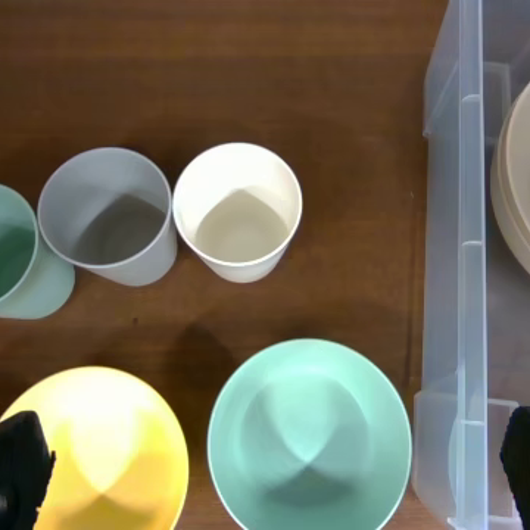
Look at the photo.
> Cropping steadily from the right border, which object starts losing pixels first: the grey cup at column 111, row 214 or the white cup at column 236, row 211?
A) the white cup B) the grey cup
A
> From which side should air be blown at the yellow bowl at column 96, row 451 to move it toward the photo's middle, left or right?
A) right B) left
B
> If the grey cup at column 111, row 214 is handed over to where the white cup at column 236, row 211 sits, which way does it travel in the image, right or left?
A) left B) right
B
